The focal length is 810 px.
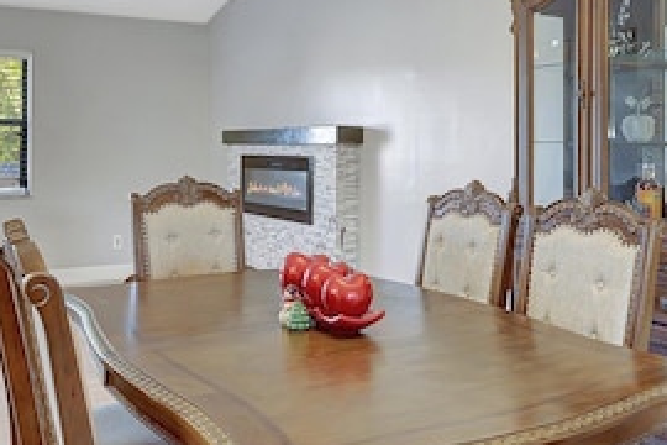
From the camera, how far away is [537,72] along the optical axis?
3281 millimetres

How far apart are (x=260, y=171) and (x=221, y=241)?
10.6 feet

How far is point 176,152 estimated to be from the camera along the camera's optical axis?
7.68 meters

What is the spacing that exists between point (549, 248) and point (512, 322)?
35cm

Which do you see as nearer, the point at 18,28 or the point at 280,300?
the point at 280,300

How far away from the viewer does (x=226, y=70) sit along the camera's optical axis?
7403mm

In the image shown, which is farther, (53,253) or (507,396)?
(53,253)

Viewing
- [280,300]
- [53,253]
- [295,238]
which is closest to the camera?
[280,300]

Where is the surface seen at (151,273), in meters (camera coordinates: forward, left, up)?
(3.33, 0.72, -0.19)

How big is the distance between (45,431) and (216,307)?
2.67 feet

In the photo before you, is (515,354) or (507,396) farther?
(515,354)

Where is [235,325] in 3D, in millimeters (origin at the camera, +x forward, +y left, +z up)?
(2194, 253, -264)

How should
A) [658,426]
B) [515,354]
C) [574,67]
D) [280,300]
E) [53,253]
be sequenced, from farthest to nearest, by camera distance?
1. [53,253]
2. [574,67]
3. [280,300]
4. [515,354]
5. [658,426]

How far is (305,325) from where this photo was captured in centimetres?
213

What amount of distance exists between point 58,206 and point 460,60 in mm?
4254

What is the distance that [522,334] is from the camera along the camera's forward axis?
2.08 meters

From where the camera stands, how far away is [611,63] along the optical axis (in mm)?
2938

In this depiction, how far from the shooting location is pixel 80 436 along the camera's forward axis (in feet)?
4.58

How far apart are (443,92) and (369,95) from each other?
33.0 inches

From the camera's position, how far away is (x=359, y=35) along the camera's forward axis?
5351 mm

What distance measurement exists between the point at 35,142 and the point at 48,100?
377 mm

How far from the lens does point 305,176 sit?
582 centimetres

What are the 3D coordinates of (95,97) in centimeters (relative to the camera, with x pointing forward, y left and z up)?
(731, 211, 113)
